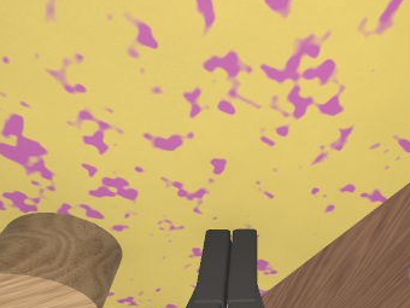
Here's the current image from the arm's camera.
Q: depth from camera for the cylinder at pixel (43, 275)
Answer in centimeters.
A: 10 cm
Q: From where the camera stands, is point (344, 279) or point (61, 11) closer?
A: Point (61, 11)
Q: Can you tell how far point (203, 192) is from the camera (centimeters)?
A: 10 cm
Q: What distance separates point (299, 23) from the camera (centimeters)?
A: 6 cm
